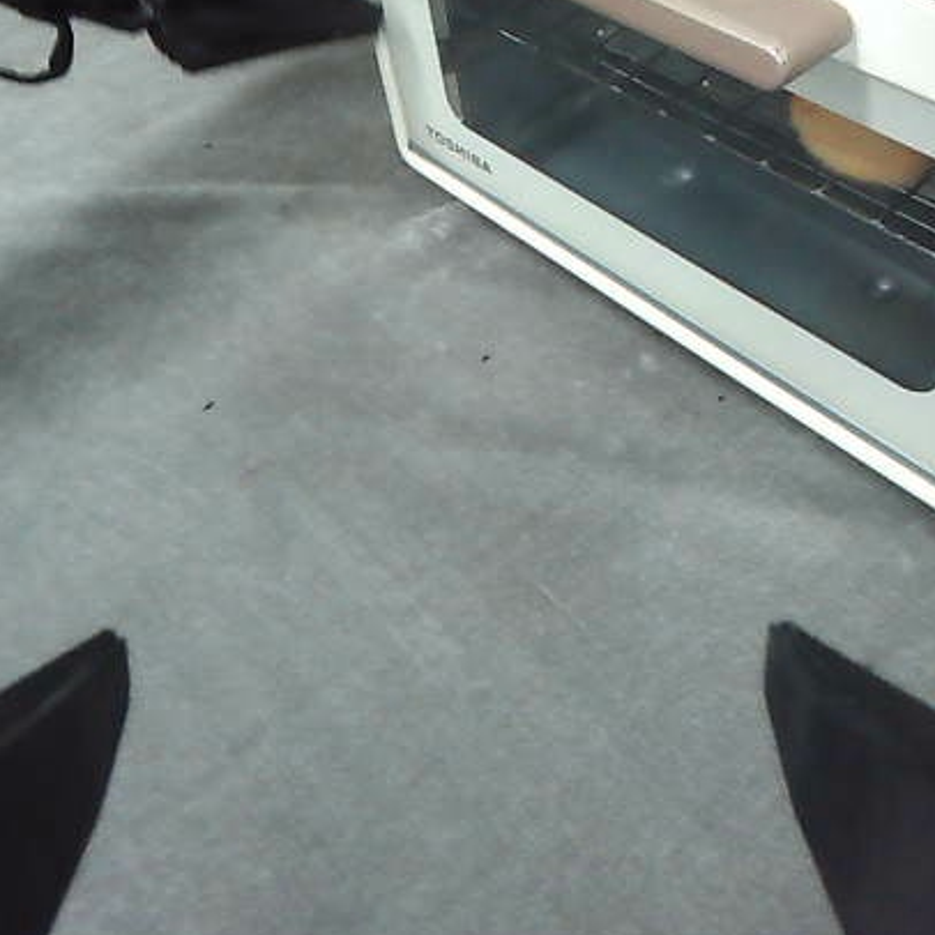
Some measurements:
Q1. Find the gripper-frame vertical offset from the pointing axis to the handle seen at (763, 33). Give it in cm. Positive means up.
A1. 6.6

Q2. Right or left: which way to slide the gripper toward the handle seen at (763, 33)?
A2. right

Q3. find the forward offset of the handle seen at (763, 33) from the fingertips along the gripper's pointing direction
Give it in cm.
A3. 15.1

